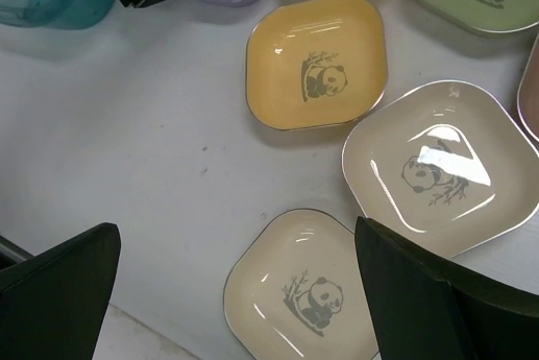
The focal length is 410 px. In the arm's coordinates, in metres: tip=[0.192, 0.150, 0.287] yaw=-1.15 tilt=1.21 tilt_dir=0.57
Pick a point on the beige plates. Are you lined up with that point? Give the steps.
Beige plates: pixel (307, 298)
Spot straight below the gripper: (348, 277)
Gap right in the image ~ -0.040 m
Gap up in the image ~ -0.019 m
Image right, in the arm's axes = (cos(yaw), sin(yaw)) = (cos(-1.15), sin(-1.15)) = (0.408, -0.913)
Image up, in the arm's axes = (-sin(yaw), cos(yaw)) = (0.913, 0.408)
Move = gap right * image right + gap up * image up = -0.040 * (0.408, -0.913) + (-0.019) * (0.913, 0.408) = (-0.034, 0.029) m
Goal = tip + move = (0.192, 0.150) + (-0.034, 0.029) = (0.158, 0.179) m
Length of the move = sqrt((-0.034)**2 + 0.029**2) = 0.045 m
Lined up (within 0.02 m)? 0.045 >= 0.02, so no
